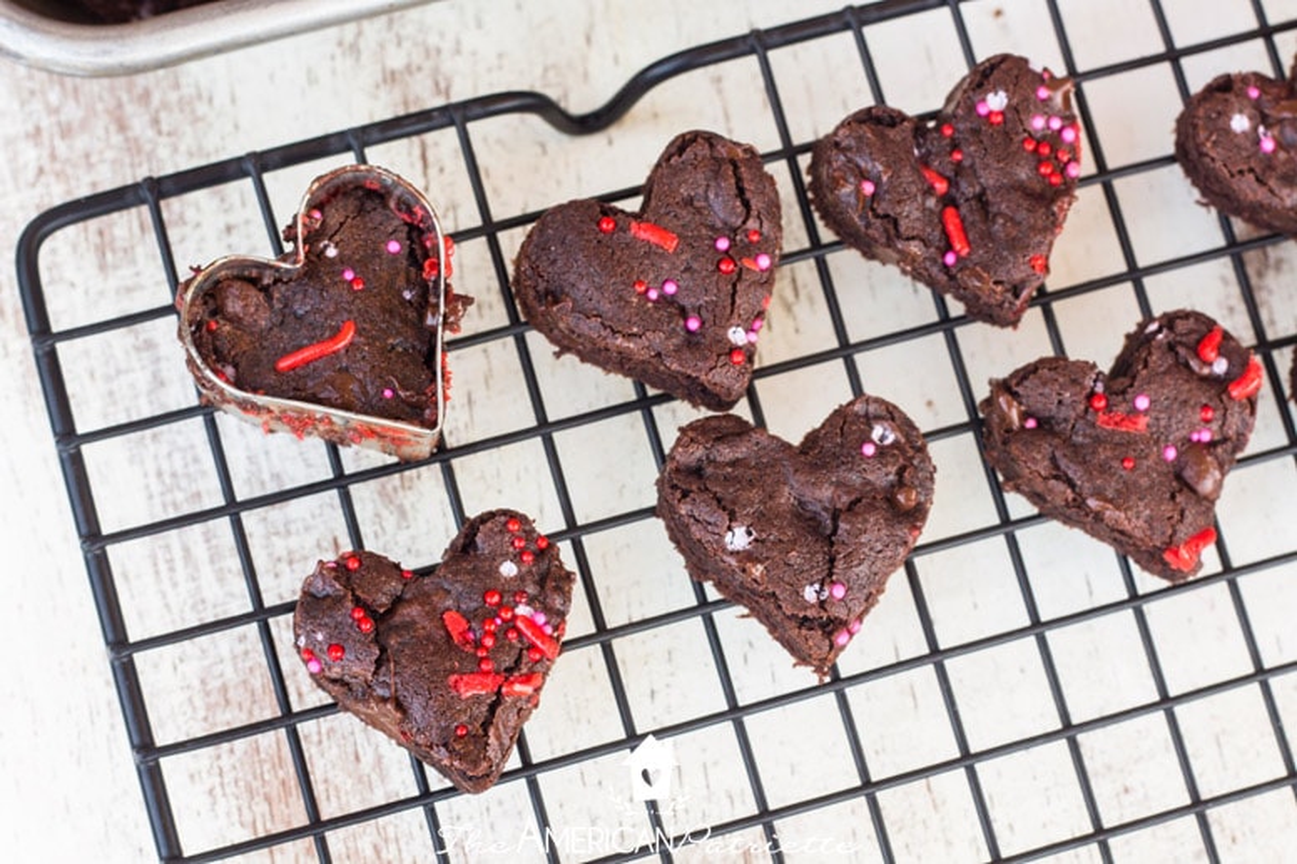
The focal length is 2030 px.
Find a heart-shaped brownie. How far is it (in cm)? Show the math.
Location: (335, 320)
Endpoints: (231, 410), (438, 226)
Apparent size = sqrt((438 - 231)^2 + (410 - 226)^2) = 277 px
True size ≈ 4.2 cm
Depth = focal length * true size / apparent size = 2030 * 4.2 / 277 = 30.8 cm
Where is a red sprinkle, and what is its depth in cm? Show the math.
Location: (316, 350)
Endpoints: (274, 370), (355, 330)
Apparent size = sqrt((355 - 274)^2 + (370 - 330)^2) = 90 px
True size ≈ 1.4 cm
Depth = focal length * true size / apparent size = 2030 * 1.4 / 90 = 31.6 cm
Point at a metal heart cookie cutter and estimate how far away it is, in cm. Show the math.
Location: (289, 269)
Endpoints: (266, 430), (406, 182)
Apparent size = sqrt((406 - 266)^2 + (430 - 182)^2) = 285 px
True size ≈ 4.3 cm
Depth = focal length * true size / apparent size = 2030 * 4.3 / 285 = 30.6 cm
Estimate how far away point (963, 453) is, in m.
0.358
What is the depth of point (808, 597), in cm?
31.6
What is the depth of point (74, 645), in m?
0.361
